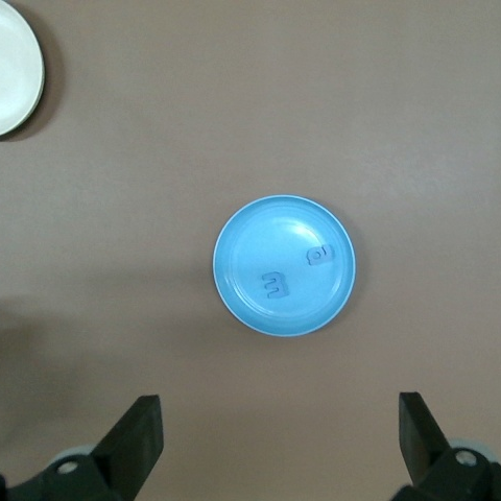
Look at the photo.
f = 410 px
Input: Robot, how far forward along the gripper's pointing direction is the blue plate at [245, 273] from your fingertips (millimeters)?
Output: 416
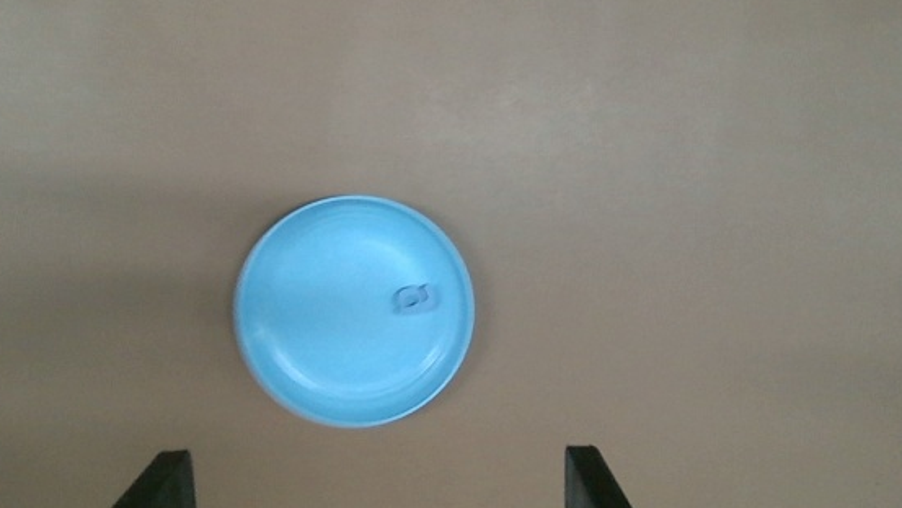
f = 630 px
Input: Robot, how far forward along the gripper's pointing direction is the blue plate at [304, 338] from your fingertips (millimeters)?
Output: 376
